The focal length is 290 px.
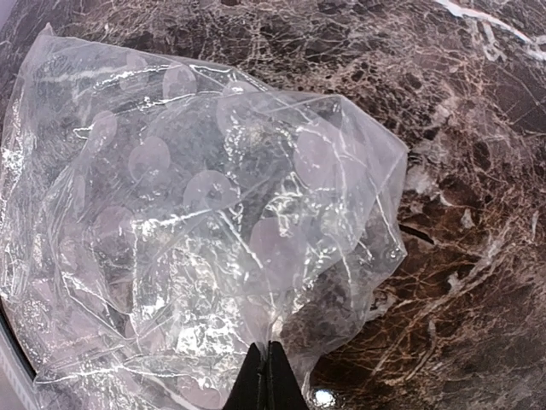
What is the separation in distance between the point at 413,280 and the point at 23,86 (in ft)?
1.17

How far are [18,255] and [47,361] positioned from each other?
0.09 meters

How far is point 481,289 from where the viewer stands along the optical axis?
84mm

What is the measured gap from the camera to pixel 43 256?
165 mm

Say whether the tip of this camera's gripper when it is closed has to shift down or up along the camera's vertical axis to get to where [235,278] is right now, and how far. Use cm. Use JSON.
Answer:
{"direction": "up", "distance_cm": 2.3}

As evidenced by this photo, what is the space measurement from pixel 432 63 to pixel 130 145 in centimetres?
14.7

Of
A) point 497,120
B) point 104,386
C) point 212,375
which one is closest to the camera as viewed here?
point 497,120

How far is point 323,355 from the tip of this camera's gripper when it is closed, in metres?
0.03

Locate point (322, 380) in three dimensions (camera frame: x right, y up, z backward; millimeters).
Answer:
(23, -70, -102)

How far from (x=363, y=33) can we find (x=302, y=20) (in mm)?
29

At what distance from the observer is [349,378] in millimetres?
99

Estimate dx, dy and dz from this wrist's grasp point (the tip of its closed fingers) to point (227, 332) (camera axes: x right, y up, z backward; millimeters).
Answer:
(-16, -2, -22)

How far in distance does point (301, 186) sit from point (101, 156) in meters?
0.12

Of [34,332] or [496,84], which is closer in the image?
[496,84]

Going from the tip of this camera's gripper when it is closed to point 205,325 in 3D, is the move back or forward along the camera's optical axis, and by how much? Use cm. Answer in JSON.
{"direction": "forward", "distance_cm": 2.5}

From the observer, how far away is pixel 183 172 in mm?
126

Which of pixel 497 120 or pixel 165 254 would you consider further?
pixel 165 254

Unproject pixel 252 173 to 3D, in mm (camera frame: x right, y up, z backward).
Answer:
(-5, 12, -114)

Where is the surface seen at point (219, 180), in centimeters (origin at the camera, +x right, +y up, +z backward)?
(-1.9, 1.0, -11.9)

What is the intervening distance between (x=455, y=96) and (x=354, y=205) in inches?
2.39

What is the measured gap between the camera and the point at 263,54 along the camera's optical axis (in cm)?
12.1

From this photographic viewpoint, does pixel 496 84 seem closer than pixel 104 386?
Yes

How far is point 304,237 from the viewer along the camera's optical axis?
10.7cm

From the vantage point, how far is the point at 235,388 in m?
0.07

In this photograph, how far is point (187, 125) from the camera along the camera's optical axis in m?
0.13

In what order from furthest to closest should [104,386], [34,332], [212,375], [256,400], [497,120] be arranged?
[34,332] → [104,386] → [212,375] → [497,120] → [256,400]

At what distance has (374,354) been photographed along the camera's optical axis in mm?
96
